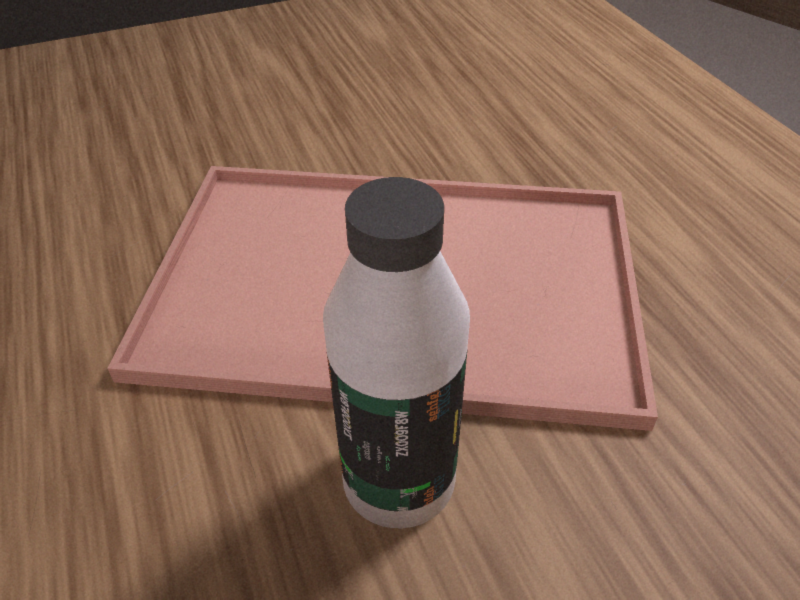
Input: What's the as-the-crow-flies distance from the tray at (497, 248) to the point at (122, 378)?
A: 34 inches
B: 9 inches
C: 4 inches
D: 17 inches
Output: B
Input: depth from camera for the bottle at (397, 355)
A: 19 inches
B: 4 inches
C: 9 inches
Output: C
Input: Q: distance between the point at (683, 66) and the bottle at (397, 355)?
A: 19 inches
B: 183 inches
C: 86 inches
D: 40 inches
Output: A
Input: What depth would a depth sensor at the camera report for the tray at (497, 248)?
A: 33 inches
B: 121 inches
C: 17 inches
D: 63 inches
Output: C
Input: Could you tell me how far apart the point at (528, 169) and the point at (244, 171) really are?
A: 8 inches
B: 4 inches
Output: A
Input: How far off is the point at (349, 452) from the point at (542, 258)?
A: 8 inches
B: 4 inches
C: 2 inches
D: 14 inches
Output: A
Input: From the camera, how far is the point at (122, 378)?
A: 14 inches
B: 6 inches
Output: A
